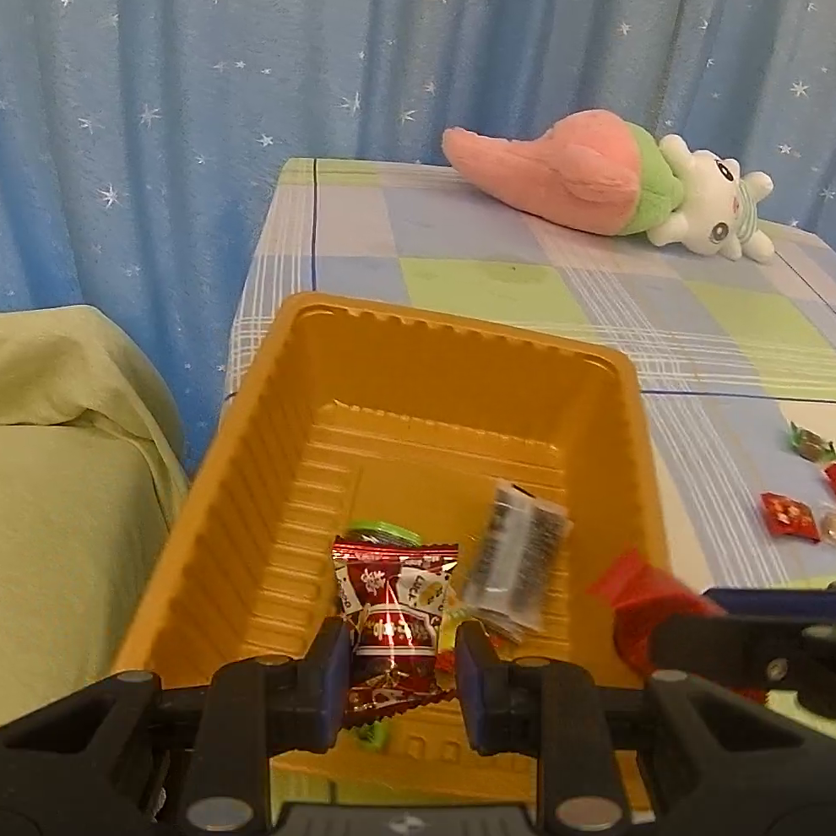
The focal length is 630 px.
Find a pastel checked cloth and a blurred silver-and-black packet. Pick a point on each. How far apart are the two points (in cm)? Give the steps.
Pastel checked cloth: at (718, 325), depth ~ 53.0 cm
Blurred silver-and-black packet: at (519, 562), depth ~ 30.5 cm
Difference across the image ~ 30.4 cm
Depth difference = 53.0 - 30.5 = 22.5 cm
Distance = sqrt(difference across the image**2 + depth difference**2) = sqrt(30.4**2 + 22.5**2) = 37.8 cm
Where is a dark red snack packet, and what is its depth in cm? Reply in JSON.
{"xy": [392, 631], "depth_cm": 15.4}
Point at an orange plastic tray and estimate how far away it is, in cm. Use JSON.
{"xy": [252, 468], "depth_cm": 29.7}
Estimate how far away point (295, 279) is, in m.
0.493
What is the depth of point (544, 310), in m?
0.502
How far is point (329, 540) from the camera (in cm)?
33.0
